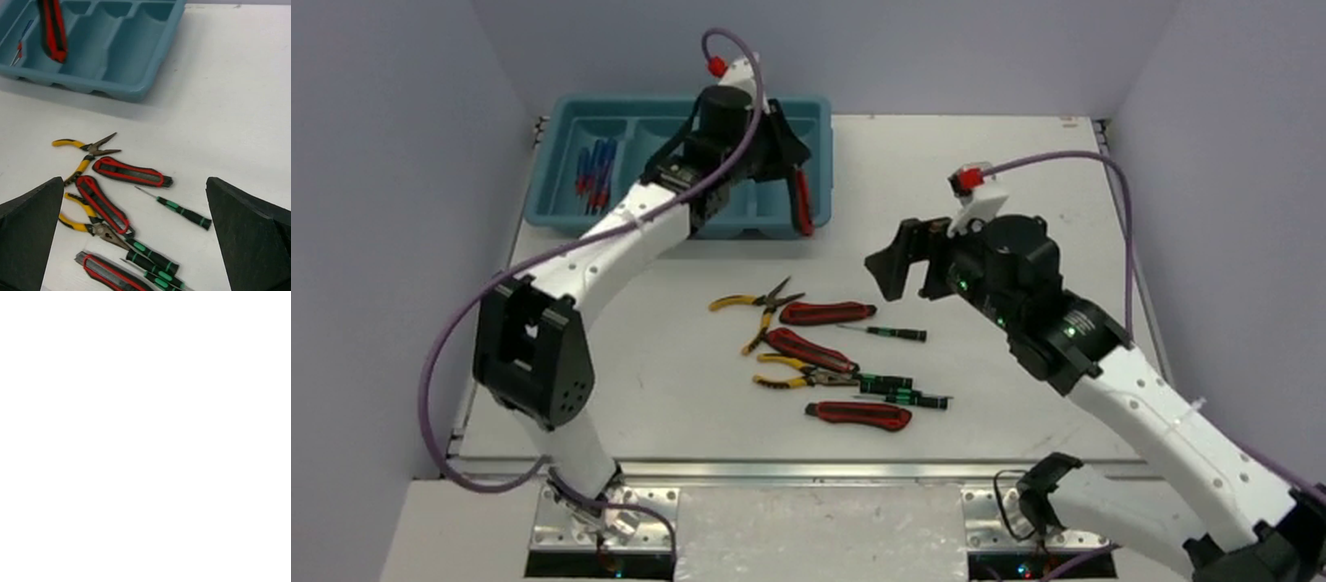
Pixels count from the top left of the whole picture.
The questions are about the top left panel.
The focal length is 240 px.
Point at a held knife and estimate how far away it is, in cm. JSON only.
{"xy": [53, 27], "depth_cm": 34.4}
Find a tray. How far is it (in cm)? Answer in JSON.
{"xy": [92, 84], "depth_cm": 44.9}
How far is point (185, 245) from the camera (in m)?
0.378
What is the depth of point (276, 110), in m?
0.425
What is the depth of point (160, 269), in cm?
36.5
